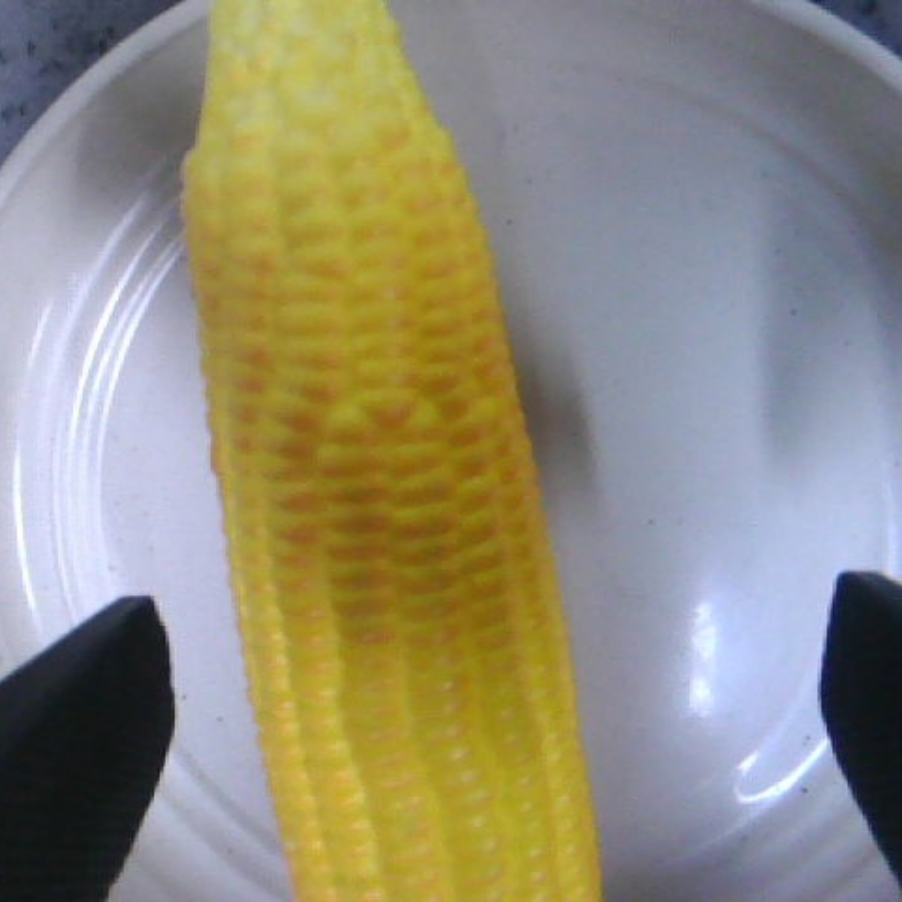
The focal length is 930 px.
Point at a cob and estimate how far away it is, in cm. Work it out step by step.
Pixel: (406, 647)
Opposite edges: (220, 479), (524, 431)
Size in the image = √((524 − 220)² + (479 − 431)²) = 308 px
Actual size ≈ 4.0 cm
Distance = focal length × actual size / size in the image = 930 × 4.0 / 308 = 12.1 cm
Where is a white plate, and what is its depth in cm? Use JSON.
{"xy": [814, 346], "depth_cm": 14.2}
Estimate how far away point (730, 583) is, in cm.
15.3
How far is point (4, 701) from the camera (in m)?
0.09
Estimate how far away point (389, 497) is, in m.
0.11
